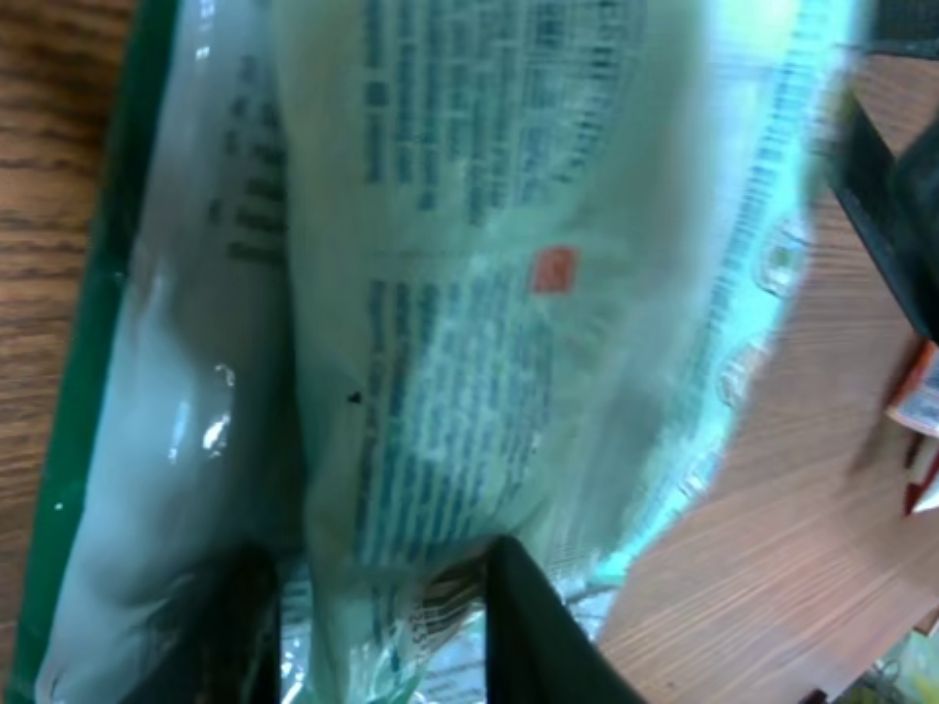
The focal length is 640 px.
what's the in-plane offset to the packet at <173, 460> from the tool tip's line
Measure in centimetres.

2.9 to the left, 2.2 up

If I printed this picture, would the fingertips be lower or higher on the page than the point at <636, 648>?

higher

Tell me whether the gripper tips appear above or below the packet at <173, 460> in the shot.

below

